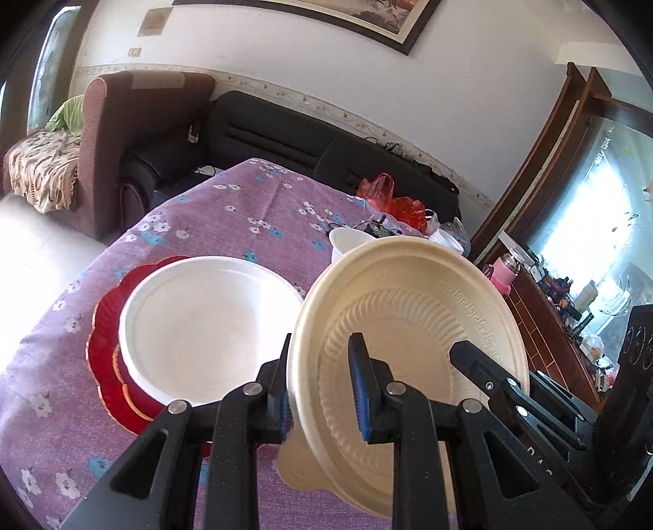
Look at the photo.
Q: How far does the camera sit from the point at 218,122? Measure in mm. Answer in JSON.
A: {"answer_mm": 1248}
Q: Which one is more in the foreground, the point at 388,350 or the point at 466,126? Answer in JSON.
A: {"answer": "point at 388,350"}
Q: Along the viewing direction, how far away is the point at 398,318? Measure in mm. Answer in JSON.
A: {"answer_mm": 154}
